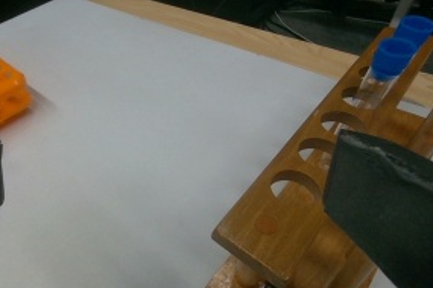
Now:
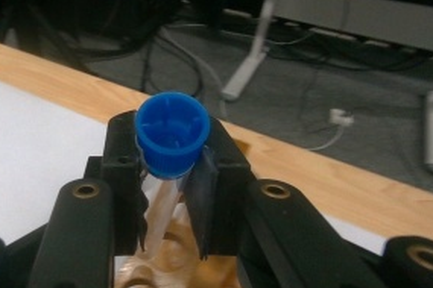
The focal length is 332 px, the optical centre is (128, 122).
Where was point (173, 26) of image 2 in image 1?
[288, 12]
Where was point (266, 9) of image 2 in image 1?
out of view
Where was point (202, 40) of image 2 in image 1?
[322, 26]
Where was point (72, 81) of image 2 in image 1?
[214, 25]
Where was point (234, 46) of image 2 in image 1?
[361, 33]
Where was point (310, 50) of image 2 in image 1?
out of view
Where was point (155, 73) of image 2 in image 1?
hidden
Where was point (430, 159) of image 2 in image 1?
out of view
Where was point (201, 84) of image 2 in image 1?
hidden
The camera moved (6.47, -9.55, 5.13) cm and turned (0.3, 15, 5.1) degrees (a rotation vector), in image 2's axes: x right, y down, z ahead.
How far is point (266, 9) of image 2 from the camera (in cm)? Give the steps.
Match in image 1: out of view, so can't triangulate
Depth ≈ 144.6 cm
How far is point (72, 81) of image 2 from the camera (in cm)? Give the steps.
Match in image 1: (214, 25)
Lens distortion: small
Without the rotation = (214, 25) rotated by (-0.3, -15, -5.1) degrees = (117, 26)
Shift in y = 26 - 81 = -55 px
Pixels from centre = 26 - 122 = -96 px
Depth = (focal length · move down - pixels from centre · move ahead) / shift = (332 · (-9.55) - (-96) · 5.13) / (-55) = (-3170.6 - (-492.48)) / (-55) = -2678.12 / (-55) = 48.7 cm
